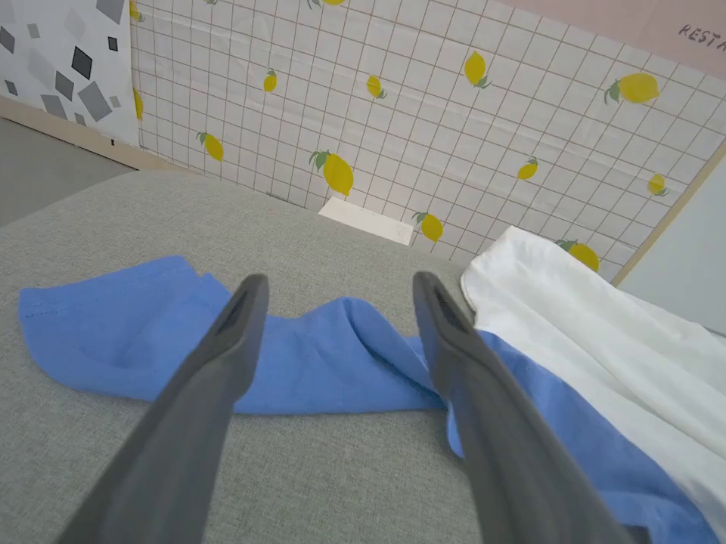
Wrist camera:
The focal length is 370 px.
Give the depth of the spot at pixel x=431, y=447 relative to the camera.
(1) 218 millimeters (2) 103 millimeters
1
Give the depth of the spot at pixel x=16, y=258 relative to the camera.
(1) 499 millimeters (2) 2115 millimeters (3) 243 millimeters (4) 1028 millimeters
3
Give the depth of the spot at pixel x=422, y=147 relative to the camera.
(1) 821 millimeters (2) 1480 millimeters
1
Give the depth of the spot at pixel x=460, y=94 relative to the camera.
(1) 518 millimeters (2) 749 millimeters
2
